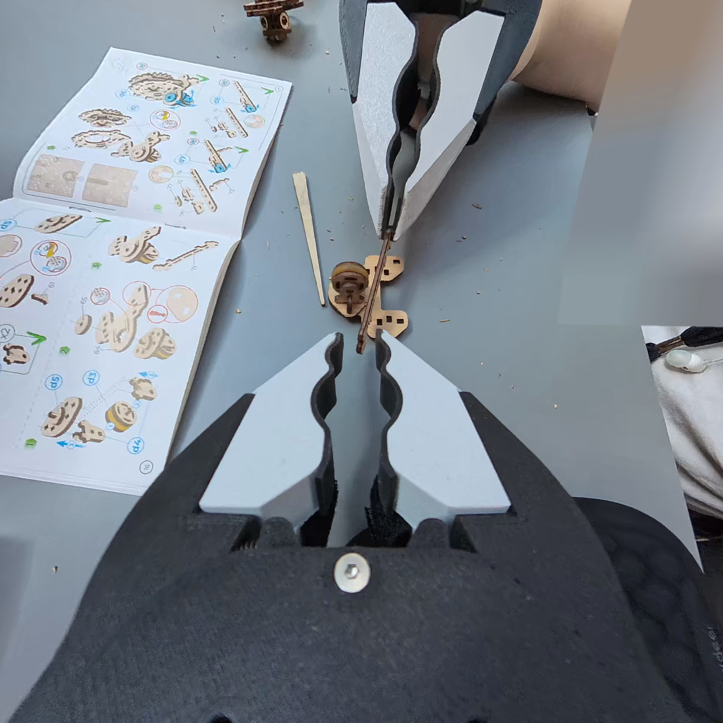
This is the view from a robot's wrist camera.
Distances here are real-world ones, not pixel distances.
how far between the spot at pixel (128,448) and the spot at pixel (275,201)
approx. 17.3 centimetres
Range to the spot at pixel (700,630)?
approx. 13.3 centimetres
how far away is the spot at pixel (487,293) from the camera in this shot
approx. 20.0 centimetres
